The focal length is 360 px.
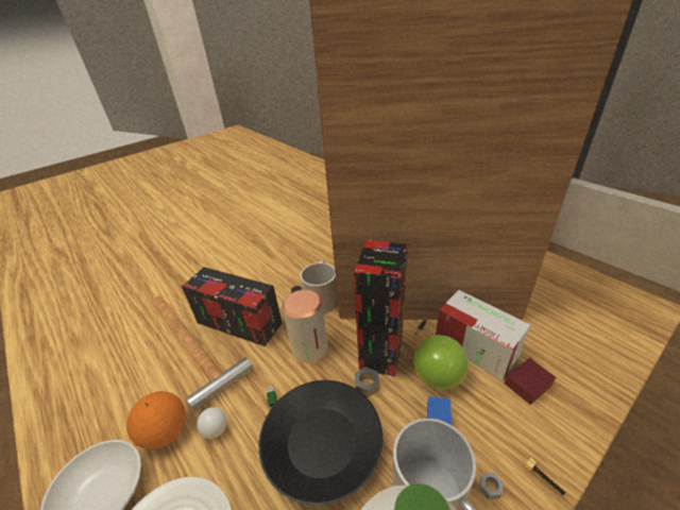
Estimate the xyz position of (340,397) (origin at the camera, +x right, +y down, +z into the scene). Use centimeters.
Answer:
(0.1, 22.6, 57.2)

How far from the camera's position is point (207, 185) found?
1.274 metres

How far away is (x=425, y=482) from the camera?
476 mm

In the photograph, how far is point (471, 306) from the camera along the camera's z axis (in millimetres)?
619

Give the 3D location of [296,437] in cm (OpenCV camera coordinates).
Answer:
(-6.4, 27.0, 53.6)

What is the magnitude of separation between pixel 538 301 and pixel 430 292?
0.794 feet

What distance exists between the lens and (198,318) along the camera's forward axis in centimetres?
72.4

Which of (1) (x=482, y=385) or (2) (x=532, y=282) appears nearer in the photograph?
(1) (x=482, y=385)

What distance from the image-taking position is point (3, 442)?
1.368m

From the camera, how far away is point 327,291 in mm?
708

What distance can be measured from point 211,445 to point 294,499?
160mm

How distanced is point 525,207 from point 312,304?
362mm

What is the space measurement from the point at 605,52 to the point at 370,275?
1.259 feet

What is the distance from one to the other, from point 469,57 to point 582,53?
0.428 ft

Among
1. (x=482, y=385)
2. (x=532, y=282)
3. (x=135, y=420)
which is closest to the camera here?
(x=135, y=420)

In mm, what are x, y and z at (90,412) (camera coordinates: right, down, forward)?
(-409, 259, 594)

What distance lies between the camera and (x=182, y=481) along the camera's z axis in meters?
0.486

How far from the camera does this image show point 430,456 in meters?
0.492

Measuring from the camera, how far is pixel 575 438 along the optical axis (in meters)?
0.513

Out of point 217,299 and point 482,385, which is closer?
point 482,385

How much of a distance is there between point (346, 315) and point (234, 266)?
336mm

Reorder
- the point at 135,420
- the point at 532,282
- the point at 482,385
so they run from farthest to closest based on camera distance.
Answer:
the point at 532,282 → the point at 482,385 → the point at 135,420
